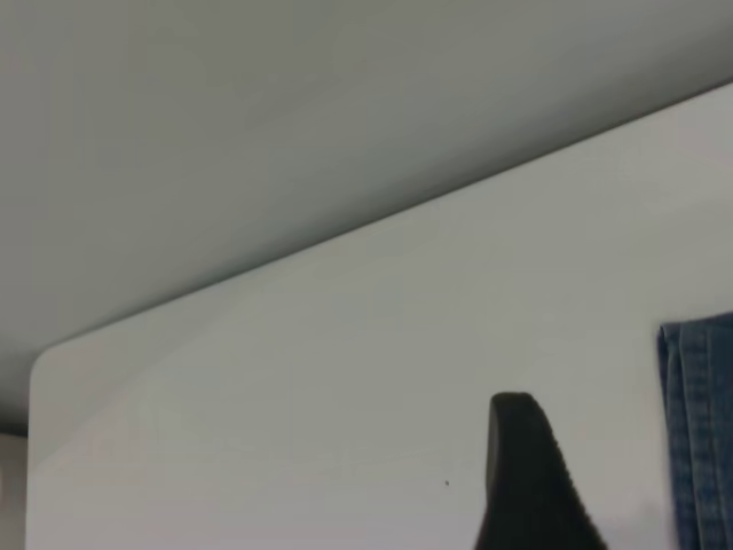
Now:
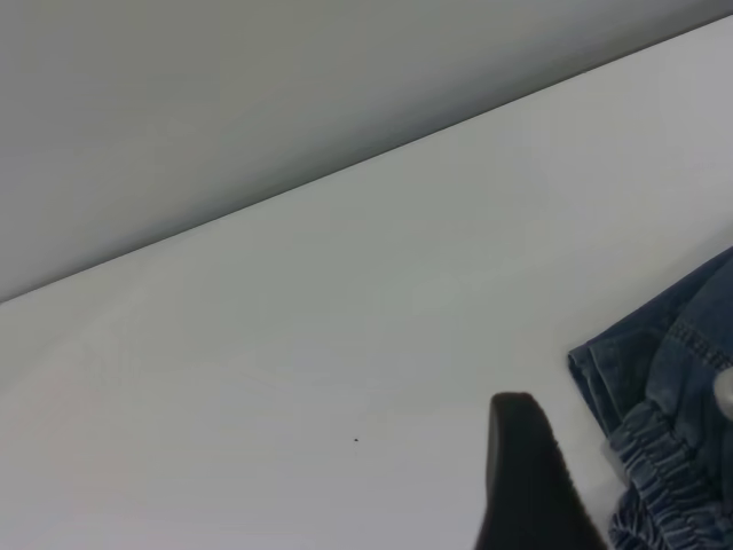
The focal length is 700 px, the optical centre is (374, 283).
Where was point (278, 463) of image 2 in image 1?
[359, 505]
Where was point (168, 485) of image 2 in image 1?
[249, 523]
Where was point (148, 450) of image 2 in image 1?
[229, 486]
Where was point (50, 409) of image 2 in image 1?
[136, 440]
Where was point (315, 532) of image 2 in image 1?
out of view
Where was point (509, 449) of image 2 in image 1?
on the gripper
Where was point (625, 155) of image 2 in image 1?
out of view
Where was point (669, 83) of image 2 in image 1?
out of view
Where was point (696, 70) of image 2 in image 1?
out of view
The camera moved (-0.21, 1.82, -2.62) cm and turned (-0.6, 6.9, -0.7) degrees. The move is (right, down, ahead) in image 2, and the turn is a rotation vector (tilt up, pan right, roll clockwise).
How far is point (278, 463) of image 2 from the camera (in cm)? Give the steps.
Same point in image 1: (359, 505)
Lens distortion: small
Corrected for the turn = (359, 505) rotated by (0.6, -6.9, 0.7) degrees = (272, 498)
Disparity in y = 498 - 463 = 35 px
Pixels from centre = 498 - 283 = 215 px
Depth = (focal length · move down - pixels from centre · move ahead) / disparity = (700 · 1.82 - 215 · (-2.62)) / 35 = (1274 - (-563.3)) / 35 = 1837.3 / 35 = 52.5 cm
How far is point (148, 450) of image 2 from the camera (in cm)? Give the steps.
Same point in image 1: (229, 486)
Lens distortion: small
Corrected for the turn = (229, 486) rotated by (0.6, -6.9, 0.7) degrees = (136, 482)
Disparity in y = 482 - 450 = 32 px
Pixels from centre = 482 - 283 = 199 px
Depth = (focal length · move down - pixels from centre · move ahead) / disparity = (700 · 1.82 - 199 · (-2.62)) / 32 = (1274 - (-521.38)) / 32 = 1795.38 / 32 = 56.1 cm
